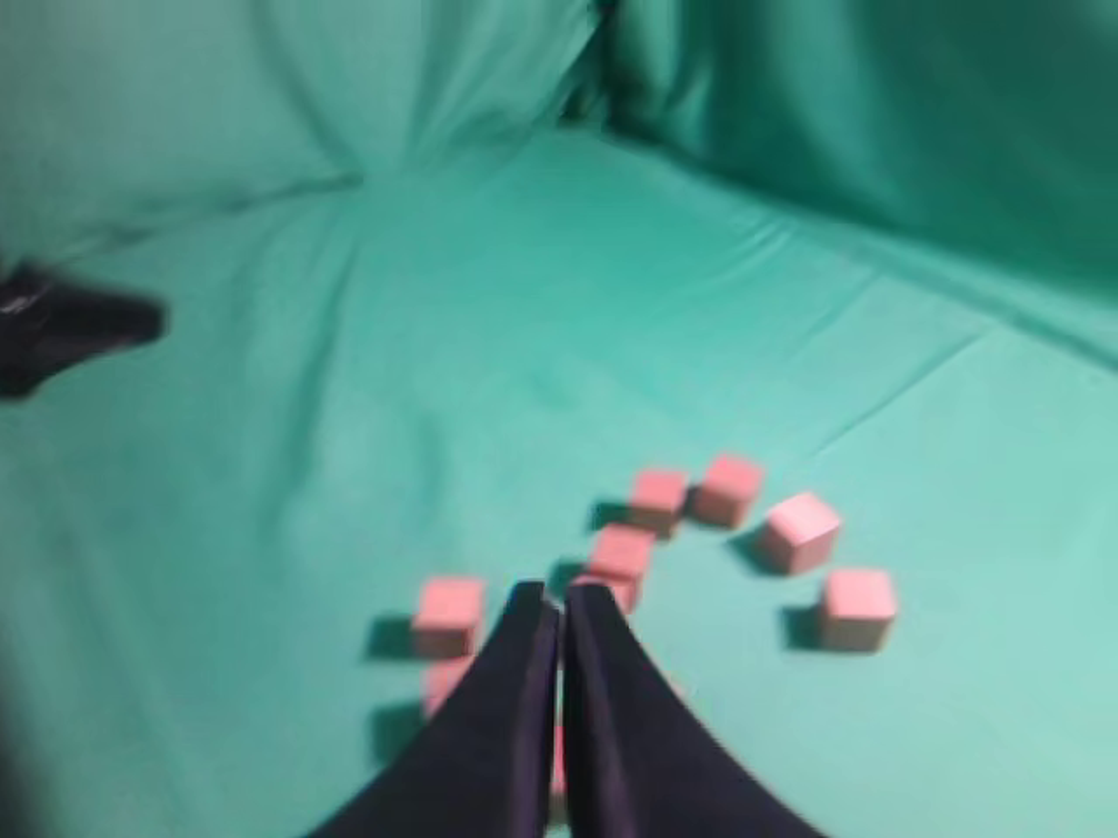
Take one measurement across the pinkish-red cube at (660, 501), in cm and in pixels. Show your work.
Real size: about 3.0 cm
Edge pixels: (633, 494), (682, 508)
Size in pixels = sqrt((682 - 633)^2 + (508 - 494)^2) = 51 px
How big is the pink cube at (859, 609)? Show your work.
Real size: about 4.1 cm
Edge pixels: (859, 570), (859, 650)
Size in pixels = 650 - 570 = 80 px
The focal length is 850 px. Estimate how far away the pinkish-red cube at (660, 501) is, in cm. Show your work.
Distance = focal length * real size / size in pixels = 850 * 3.0 / 51 = 50.0 cm
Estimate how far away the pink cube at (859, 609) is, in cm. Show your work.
Distance = focal length * real size / size in pixels = 850 * 4.1 / 80 = 43.6 cm
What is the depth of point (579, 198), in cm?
94.6
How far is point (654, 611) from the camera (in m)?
0.473
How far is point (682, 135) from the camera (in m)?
1.000
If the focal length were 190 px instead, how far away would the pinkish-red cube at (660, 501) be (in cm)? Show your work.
Distance = focal length * real size / size in pixels = 190 * 3.0 / 51 = 11.2 cm
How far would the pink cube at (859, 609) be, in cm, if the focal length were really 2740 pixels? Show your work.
Distance = focal length * real size / size in pixels = 2740 * 4.1 / 80 = 140.4 cm
